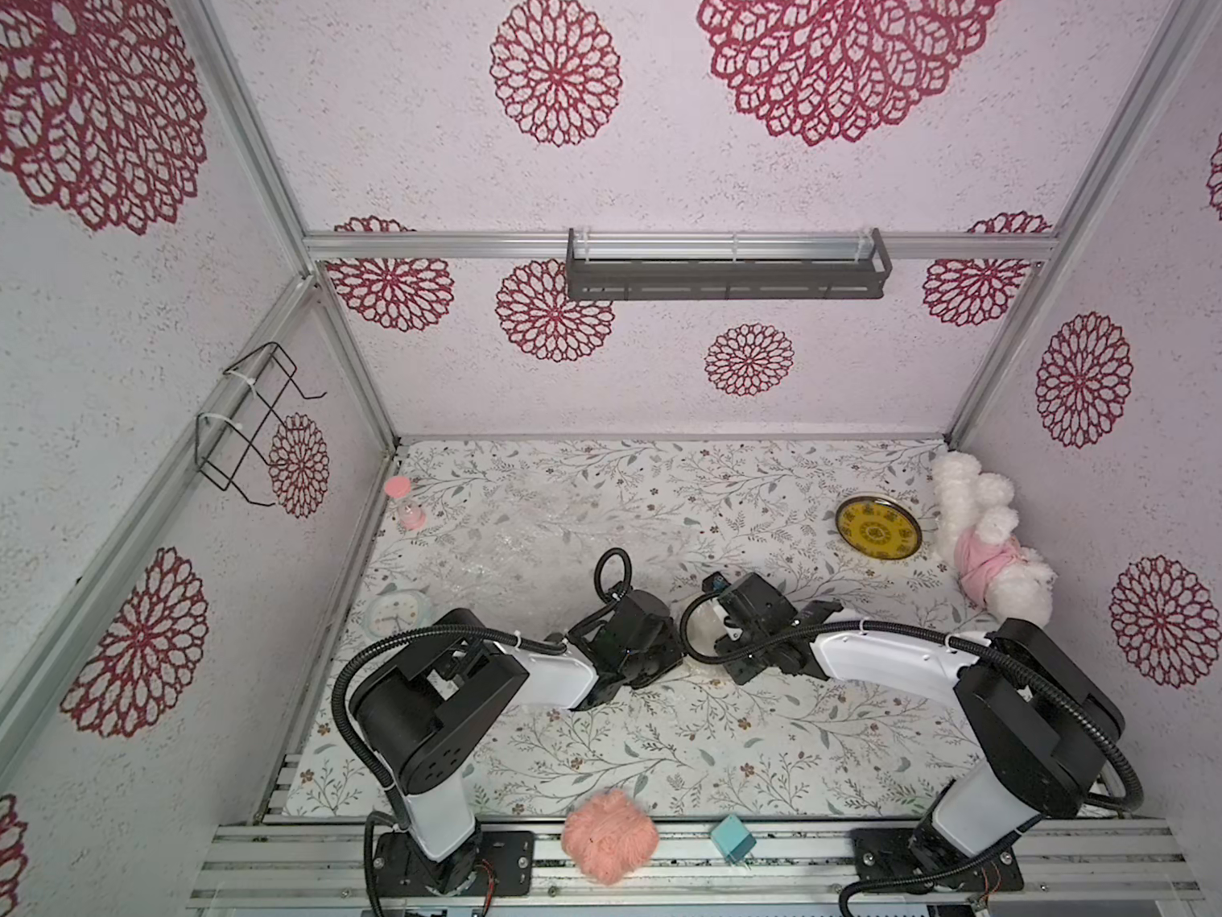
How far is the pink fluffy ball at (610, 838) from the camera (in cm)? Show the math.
Edges: (563, 838), (658, 838)
Actual size ~ 11.7 cm
Size in pixels = 658 - 563 = 95 px
Focal length ~ 600 px
Depth = focal length * actual size / size in pixels = 600 * 11.7 / 95 = 73.9 cm
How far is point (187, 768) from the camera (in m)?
0.74
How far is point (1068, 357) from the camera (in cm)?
96.5
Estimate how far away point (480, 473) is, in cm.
118.4
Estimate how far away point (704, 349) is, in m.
1.13
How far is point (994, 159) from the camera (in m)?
0.87
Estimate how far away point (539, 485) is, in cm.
116.2
